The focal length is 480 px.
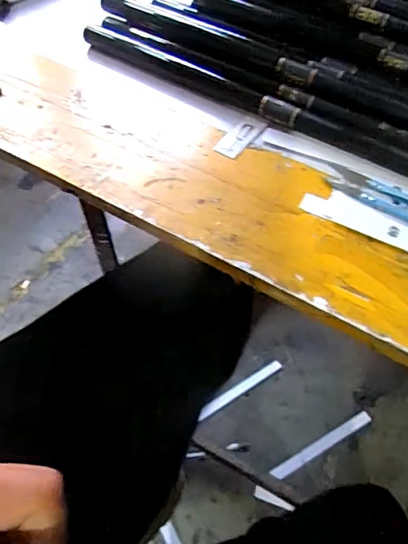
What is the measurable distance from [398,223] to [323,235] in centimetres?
5.2

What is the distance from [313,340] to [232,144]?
0.732 meters

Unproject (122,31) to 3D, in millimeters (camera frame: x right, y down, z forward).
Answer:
(-74, -225, 440)

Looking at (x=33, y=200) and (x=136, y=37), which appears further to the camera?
(x=33, y=200)

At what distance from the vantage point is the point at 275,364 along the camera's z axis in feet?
3.372

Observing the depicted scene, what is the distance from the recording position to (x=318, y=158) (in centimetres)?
35.6

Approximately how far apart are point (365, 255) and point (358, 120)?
0.123 meters

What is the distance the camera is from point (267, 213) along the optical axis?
329mm

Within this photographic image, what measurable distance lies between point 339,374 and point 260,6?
766 millimetres

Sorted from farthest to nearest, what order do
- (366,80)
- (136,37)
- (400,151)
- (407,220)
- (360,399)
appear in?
(360,399) → (136,37) → (366,80) → (400,151) → (407,220)

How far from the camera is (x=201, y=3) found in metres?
0.457

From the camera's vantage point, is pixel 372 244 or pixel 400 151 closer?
pixel 372 244

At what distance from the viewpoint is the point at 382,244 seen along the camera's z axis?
12.11 inches

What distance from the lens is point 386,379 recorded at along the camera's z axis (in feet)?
3.172

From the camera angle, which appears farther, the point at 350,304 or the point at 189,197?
the point at 189,197

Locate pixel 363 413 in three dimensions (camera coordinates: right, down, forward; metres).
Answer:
(0.319, 0.276, 0.960)

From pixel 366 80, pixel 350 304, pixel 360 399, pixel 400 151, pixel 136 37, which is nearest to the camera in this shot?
pixel 350 304

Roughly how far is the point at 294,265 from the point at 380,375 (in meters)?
0.766

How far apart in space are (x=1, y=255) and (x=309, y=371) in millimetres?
775

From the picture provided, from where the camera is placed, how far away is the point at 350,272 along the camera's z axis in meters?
0.297

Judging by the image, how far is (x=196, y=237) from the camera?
1.038 ft

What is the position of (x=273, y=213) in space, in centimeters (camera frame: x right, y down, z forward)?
(4.9, -4.1, 32.9)

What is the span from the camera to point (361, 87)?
0.378 meters
